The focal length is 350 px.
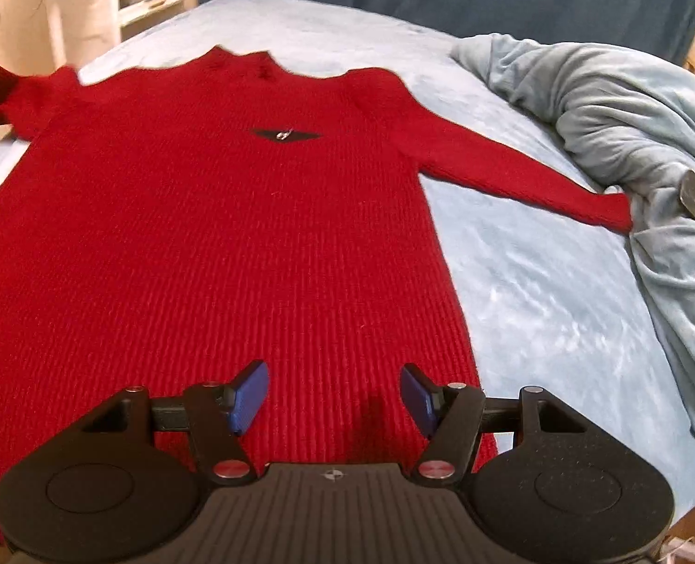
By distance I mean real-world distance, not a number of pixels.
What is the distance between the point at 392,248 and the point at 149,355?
20.8cm

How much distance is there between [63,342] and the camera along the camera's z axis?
6.89 inches

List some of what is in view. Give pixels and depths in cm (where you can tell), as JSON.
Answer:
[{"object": "bed", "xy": [546, 309], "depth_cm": 30.9}, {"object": "bunched grey blanket", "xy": [617, 129]}, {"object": "red sweater", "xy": [226, 254], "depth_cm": 25.2}]

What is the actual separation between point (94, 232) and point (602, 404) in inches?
19.23

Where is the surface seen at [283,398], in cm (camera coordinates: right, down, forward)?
(-3.8, 7.0, 19.9)

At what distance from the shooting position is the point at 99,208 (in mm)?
245

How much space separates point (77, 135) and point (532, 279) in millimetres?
538

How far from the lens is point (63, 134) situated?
0.929 ft

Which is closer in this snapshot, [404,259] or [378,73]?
[404,259]

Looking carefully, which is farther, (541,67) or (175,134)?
(541,67)

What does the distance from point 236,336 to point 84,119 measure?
352 mm

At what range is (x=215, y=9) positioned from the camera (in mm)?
766

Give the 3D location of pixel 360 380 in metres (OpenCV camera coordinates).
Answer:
(0.009, 0.063, 0.216)

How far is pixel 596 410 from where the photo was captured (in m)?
0.251

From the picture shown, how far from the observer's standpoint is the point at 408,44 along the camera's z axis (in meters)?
0.818

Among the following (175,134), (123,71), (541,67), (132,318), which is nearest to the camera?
(132,318)

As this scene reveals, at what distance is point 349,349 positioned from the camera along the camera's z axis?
228 mm

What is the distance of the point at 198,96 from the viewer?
36.3 cm
